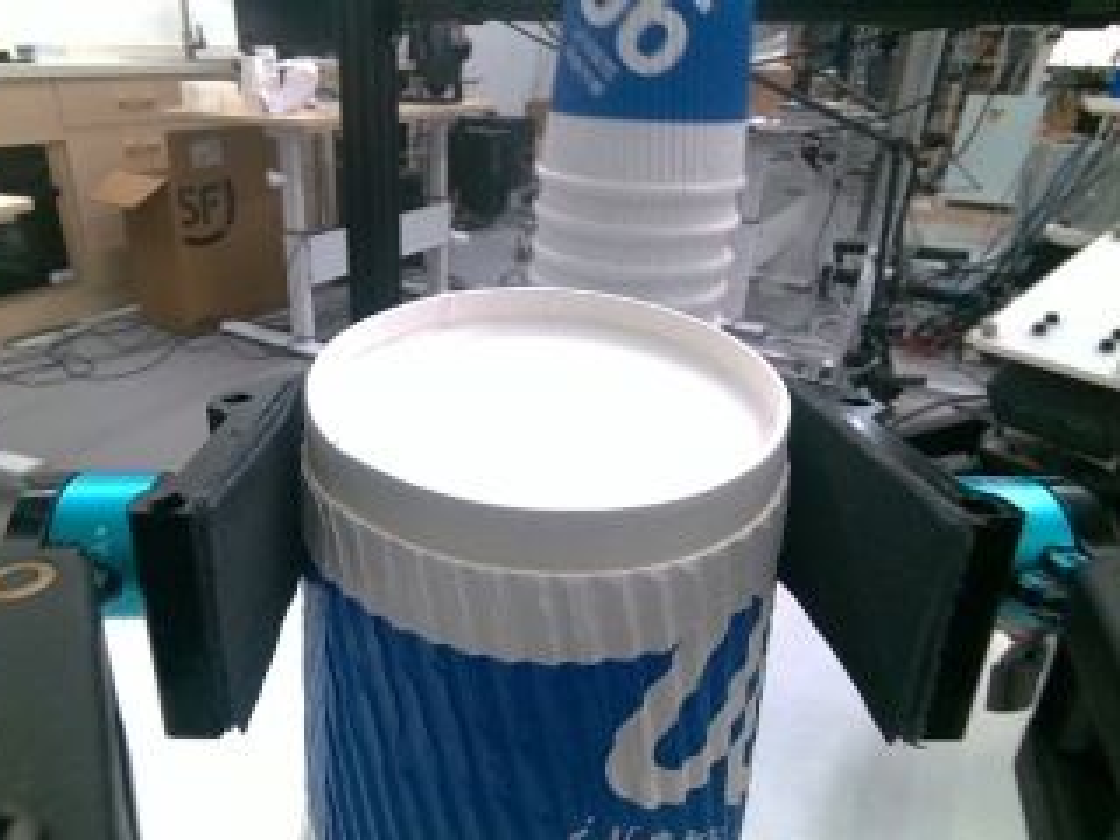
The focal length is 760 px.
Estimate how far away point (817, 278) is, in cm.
318.4
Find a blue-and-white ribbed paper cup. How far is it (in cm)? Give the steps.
Pixel: (547, 432)
Opposite edges: (313, 565), (775, 565)
Size in the image = 775 - 313 = 462 px
Physical size ≈ 5.1 cm
Depth = focal length · physical size / size in the image = 760 · 5.1 / 462 = 8.4 cm
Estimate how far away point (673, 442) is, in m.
0.087
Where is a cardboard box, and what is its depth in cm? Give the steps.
Pixel: (204, 215)
Opposite edges: (181, 130), (201, 329)
Size in the image = √((201 - 181)² + (329 - 130)²) = 200 px
Physical size ≈ 62.5 cm
Depth = focal length · physical size / size in the image = 760 · 62.5 / 200 = 237.5 cm
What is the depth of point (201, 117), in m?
2.128
